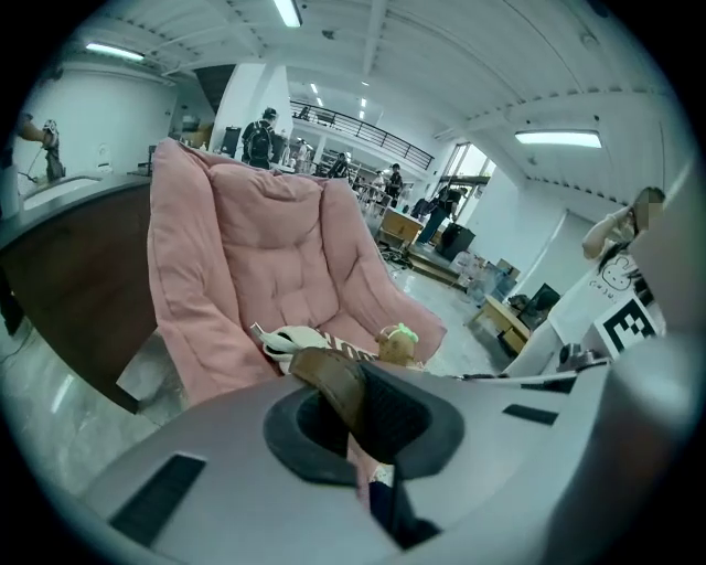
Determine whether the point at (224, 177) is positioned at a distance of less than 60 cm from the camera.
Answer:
Yes.
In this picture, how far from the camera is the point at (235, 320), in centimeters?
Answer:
Somewhere near 28.8 cm.
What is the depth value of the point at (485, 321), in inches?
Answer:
I'd say 86.3 in.
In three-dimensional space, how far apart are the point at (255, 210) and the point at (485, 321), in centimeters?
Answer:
Straight line: 308.1 cm.
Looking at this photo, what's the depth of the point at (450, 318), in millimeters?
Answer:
Looks like 1843 mm.
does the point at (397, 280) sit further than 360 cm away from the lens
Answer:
No.
